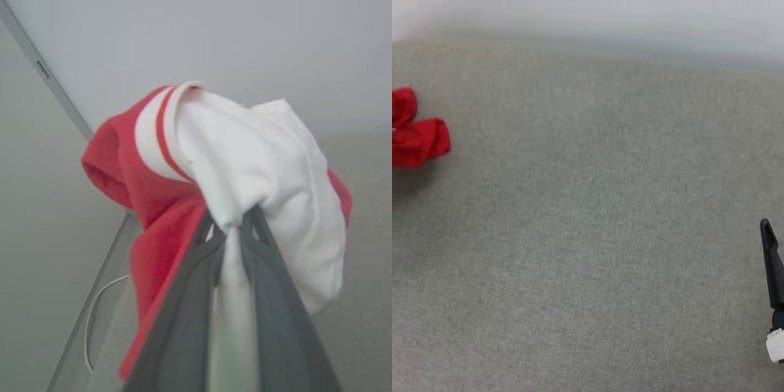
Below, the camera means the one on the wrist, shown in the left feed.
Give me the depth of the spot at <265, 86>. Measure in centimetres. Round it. 51cm.
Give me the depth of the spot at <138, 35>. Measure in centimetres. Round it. 52cm.
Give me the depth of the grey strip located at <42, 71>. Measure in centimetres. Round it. 59cm.
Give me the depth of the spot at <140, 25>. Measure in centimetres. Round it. 51cm.
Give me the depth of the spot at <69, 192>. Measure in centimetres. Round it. 66cm.
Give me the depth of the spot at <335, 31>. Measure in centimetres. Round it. 40cm.
